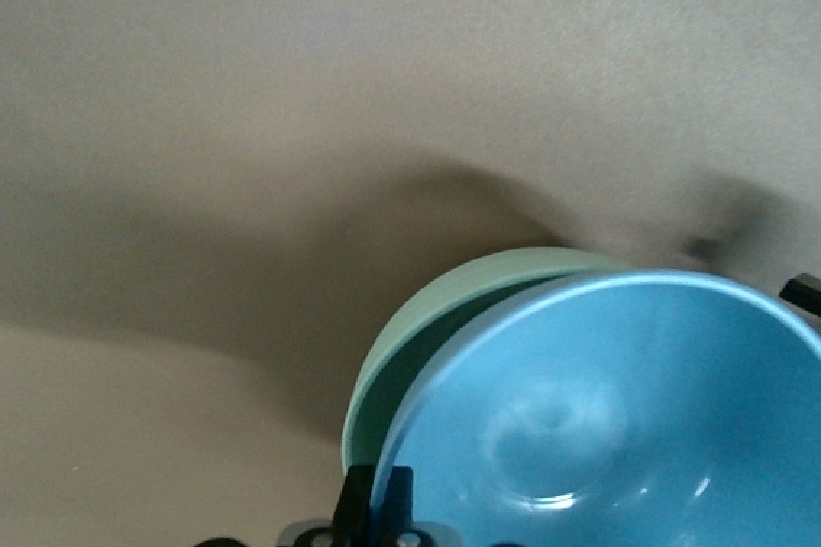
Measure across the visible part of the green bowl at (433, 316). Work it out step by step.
Physical size ≈ 8.9 cm
Edges: (344, 419), (559, 248)
Size in pixels = √((559 − 344)² + (419 − 248)²) = 275 px
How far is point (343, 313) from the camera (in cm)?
21.7
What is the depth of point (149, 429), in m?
0.237
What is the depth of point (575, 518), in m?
0.190
